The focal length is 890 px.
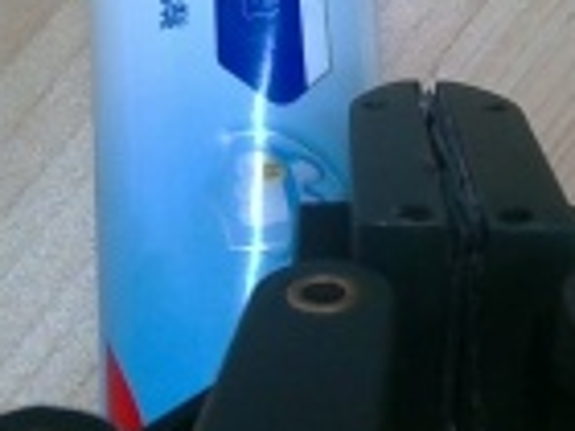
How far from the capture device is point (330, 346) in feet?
0.229

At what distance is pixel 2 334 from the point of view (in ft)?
0.443

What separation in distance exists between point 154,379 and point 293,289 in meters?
0.029

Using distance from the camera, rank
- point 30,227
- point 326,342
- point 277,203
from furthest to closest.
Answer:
point 30,227, point 277,203, point 326,342

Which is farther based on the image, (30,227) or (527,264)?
(30,227)

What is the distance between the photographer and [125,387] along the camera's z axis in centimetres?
10.1

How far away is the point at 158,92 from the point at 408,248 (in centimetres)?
5.0

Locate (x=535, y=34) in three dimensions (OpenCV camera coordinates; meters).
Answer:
(0.043, -0.031, 0.149)

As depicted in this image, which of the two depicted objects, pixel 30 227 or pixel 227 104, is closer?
pixel 227 104

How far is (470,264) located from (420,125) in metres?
0.023

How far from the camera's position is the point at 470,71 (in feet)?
0.481

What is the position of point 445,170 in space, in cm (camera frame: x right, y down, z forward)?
(1.7, -0.5, 9.5)

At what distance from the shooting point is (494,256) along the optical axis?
8.1 centimetres

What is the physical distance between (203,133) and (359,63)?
21 mm

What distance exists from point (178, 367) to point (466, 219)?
35 mm

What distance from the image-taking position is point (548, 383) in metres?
0.081

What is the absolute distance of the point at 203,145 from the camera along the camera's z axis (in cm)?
10.9

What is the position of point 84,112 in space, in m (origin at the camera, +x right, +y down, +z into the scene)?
(-0.032, -0.016, 0.143)

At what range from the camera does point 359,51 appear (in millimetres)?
110

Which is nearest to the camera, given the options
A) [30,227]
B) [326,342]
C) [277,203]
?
[326,342]

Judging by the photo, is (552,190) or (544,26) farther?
(544,26)

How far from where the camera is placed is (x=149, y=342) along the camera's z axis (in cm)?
10.0

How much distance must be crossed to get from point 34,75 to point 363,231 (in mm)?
81
